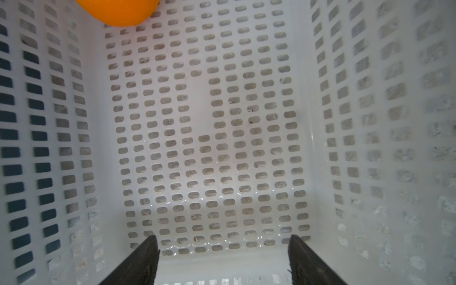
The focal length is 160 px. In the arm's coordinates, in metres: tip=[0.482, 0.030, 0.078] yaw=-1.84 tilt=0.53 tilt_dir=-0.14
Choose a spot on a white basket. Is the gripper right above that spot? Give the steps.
White basket: at (225, 127)
Going straight down, the gripper lands at: (226, 213)
Offset right in the picture ≈ -0.001 m
Offset up in the picture ≈ 0.074 m
Picture right, in the arm's axes = (cos(yaw), sin(yaw)) = (cos(-1.84), sin(-1.84)) = (-0.266, -0.964)
Picture up, in the arm's axes = (-sin(yaw), cos(yaw)) = (0.964, -0.266)
Move = offset right * picture right + offset up * picture up = -0.001 * (-0.266, -0.964) + 0.074 * (0.964, -0.266) = (0.072, -0.019) m
New position = tip + move = (0.482, 0.030) + (0.072, -0.019) = (0.554, 0.011) m
Length of the move = sqrt(0.072^2 + (-0.019)^2) = 0.074 m
Lined up (within 0.02 m)? 0.074 >= 0.02, so no
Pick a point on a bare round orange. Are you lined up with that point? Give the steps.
Bare round orange: at (119, 13)
Going straight down, the gripper lands at: (226, 213)
Offset right in the picture ≈ -0.084 m
Offset up in the picture ≈ 0.154 m
Picture right, in the arm's axes = (cos(yaw), sin(yaw)) = (cos(-1.84), sin(-1.84)) = (-0.266, -0.964)
Picture up, in the arm's axes = (-sin(yaw), cos(yaw)) = (0.964, -0.266)
Move = offset right * picture right + offset up * picture up = -0.084 * (-0.266, -0.964) + 0.154 * (0.964, -0.266) = (0.171, 0.040) m
New position = tip + move = (0.482, 0.030) + (0.171, 0.040) = (0.653, 0.070) m
Length of the move = sqrt(0.171^2 + 0.040^2) = 0.176 m
Lined up (within 0.02 m)? 0.176 >= 0.02, so no
